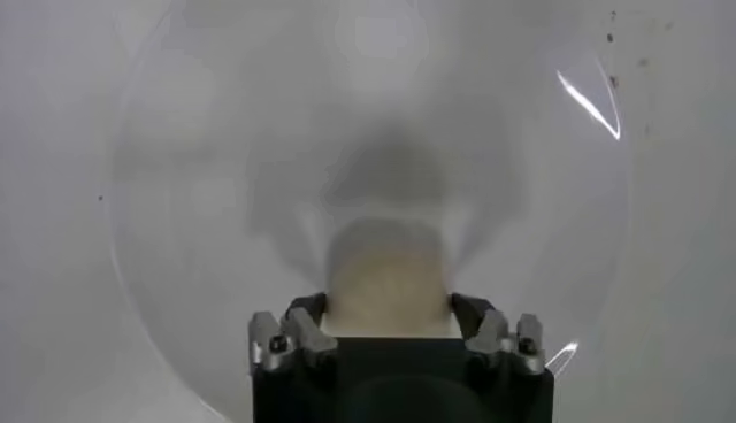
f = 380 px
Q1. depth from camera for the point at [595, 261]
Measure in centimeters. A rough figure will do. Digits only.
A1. 24

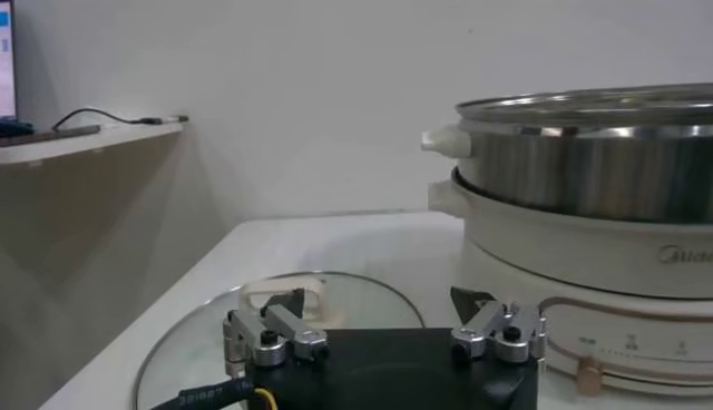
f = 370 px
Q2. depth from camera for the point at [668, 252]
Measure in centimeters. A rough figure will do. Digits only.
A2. 24

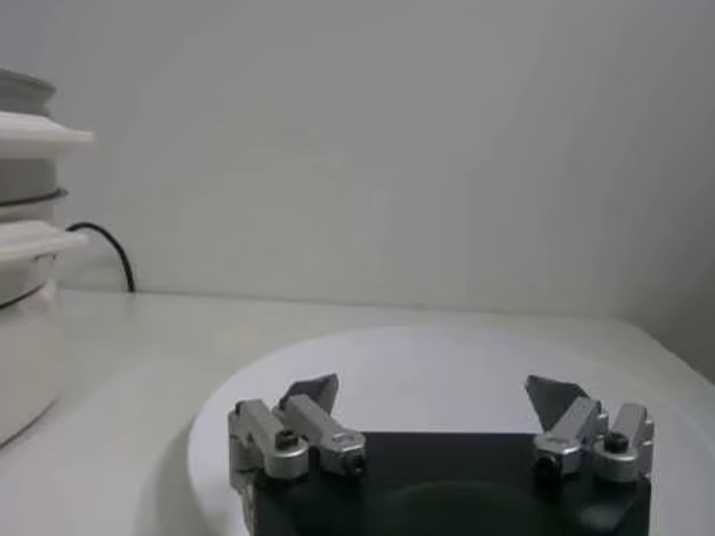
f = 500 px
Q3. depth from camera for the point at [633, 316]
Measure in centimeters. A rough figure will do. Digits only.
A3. 60

